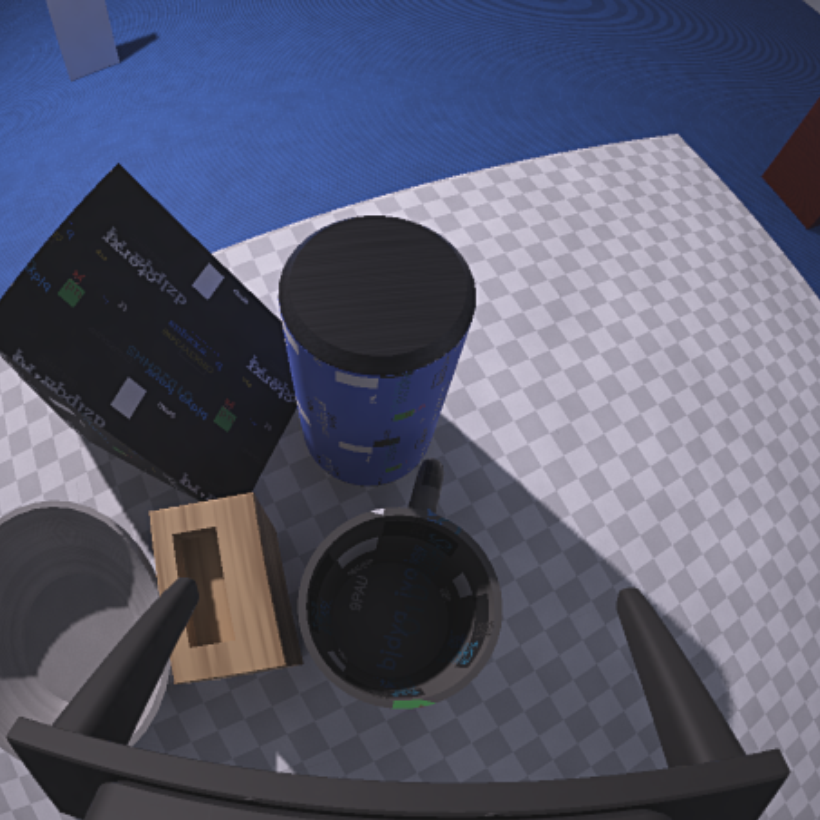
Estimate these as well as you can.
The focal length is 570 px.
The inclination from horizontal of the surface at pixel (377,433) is 90 deg.
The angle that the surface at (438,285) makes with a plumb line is 90 deg.
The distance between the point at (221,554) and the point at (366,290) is 4.2 inches.
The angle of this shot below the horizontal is 65 deg.
